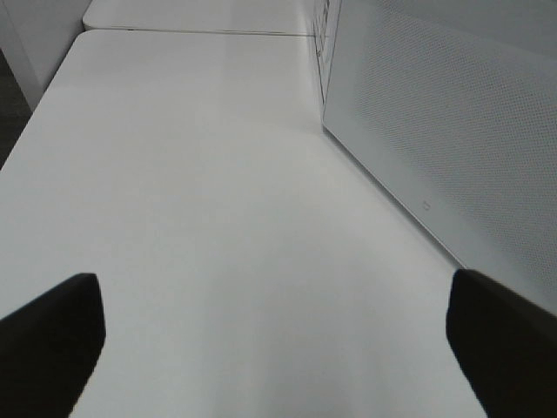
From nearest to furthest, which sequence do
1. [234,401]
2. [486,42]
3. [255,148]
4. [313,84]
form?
[486,42] → [234,401] → [255,148] → [313,84]

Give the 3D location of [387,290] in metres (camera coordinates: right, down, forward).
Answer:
(0.099, 0.090, 0.387)

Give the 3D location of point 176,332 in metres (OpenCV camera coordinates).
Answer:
(-0.083, 0.117, 0.354)

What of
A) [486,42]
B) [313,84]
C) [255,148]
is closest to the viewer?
[486,42]

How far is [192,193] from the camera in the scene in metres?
0.46

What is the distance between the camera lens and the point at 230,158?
497 mm

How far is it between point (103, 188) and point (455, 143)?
350 millimetres

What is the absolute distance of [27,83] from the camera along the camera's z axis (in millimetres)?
573

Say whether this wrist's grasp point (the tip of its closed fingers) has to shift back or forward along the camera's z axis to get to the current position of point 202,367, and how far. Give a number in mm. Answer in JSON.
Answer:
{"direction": "forward", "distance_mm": 215}

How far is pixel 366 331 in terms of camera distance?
36.0 centimetres

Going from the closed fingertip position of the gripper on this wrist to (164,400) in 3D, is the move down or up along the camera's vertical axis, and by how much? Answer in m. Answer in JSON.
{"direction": "down", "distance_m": 0.122}

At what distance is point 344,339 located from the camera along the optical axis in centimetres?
35.5

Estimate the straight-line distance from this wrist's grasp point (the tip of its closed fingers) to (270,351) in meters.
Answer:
0.24

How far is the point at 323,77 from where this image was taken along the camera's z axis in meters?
0.56

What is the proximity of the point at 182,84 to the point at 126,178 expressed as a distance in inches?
7.16

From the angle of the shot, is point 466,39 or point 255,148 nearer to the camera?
point 466,39

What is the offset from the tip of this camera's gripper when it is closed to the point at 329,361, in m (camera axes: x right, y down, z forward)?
(0.042, 0.104, 0.221)

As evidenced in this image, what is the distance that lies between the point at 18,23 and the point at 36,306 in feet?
1.80

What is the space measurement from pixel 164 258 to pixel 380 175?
0.789 feet

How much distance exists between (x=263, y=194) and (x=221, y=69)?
248 millimetres

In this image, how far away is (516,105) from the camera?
29.2cm

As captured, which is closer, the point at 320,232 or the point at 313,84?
the point at 320,232

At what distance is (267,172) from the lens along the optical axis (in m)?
0.48

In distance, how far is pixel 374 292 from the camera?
1.266 ft

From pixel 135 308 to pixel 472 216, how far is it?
295 millimetres

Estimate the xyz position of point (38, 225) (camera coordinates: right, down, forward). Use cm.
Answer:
(-23.3, 3.4, 42.4)
